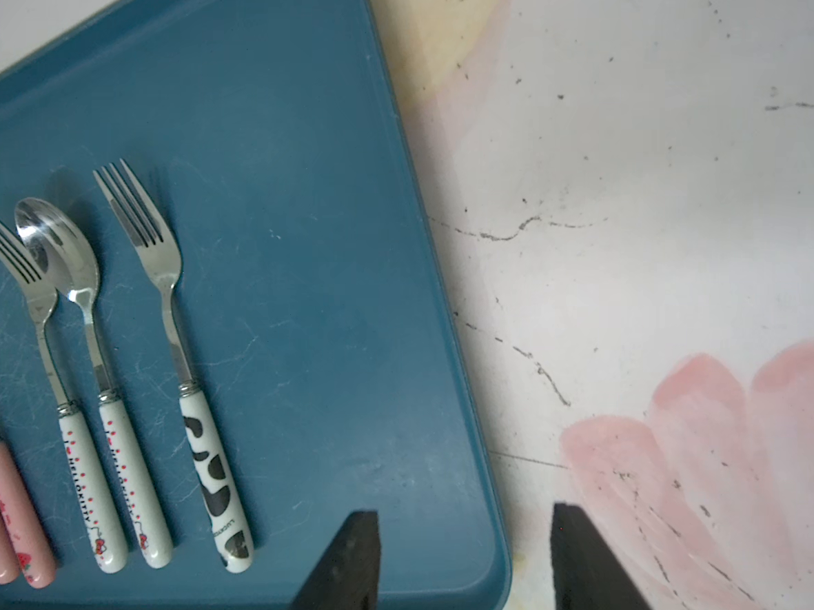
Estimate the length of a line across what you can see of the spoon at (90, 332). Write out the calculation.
True size ≈ 17.1 cm
Edge pixels: (39, 199), (172, 545)
Size in pixels = √((172 − 39)² + (545 − 199)²) = 371 px
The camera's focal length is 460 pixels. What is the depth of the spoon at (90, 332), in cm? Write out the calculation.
Depth = focal length × true size / size in pixels = 460 × 17.1 / 371 = 21.2 cm
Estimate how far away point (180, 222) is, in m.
0.212
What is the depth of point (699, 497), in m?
0.167
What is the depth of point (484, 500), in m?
0.189
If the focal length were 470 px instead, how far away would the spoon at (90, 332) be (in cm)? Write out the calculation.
Depth = focal length × true size / size in pixels = 470 × 17.1 / 371 = 21.7 cm
